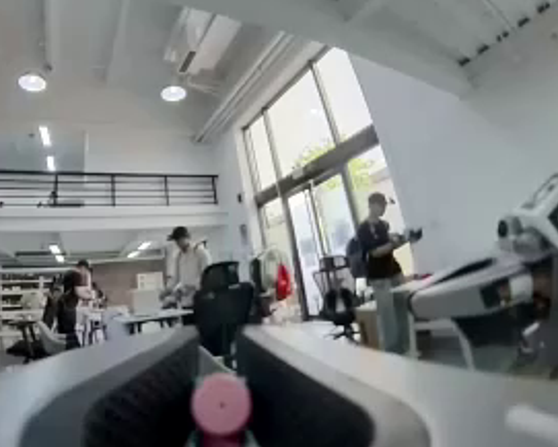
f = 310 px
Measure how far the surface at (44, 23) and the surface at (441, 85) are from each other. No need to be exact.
6.9 metres
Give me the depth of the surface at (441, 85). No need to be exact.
2.8 metres
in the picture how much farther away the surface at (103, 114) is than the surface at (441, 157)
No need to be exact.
2.9 metres
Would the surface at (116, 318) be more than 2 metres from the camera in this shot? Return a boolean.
true
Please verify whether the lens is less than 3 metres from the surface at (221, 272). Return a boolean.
true
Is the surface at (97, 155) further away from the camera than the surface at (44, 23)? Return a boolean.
true
